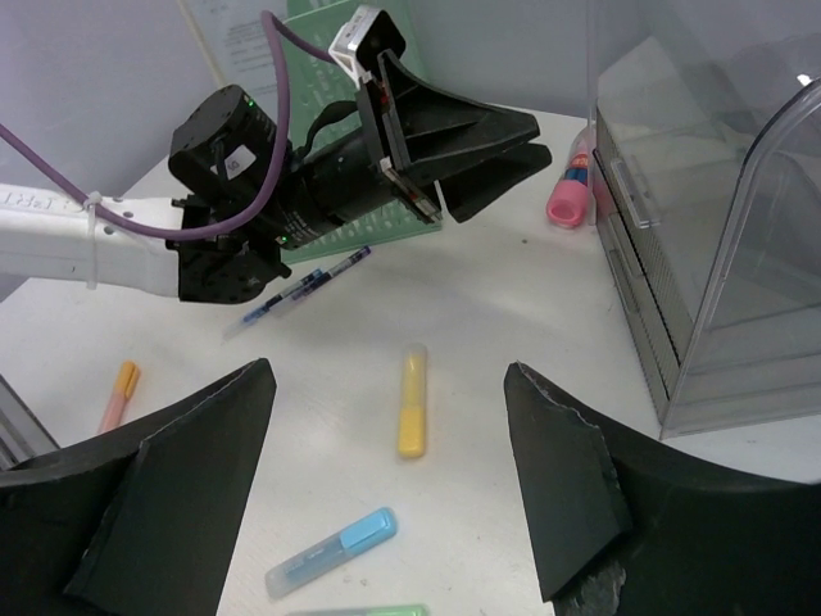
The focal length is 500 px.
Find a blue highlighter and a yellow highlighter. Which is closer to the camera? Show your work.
Blue highlighter: pixel (377, 526), depth ≈ 41.2 cm
Yellow highlighter: pixel (414, 371), depth ≈ 49.3 cm
Depths: 41.2 < 49.3
Closer to the camera: blue highlighter
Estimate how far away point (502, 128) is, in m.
0.298
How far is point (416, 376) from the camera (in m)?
0.489
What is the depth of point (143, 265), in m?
0.369
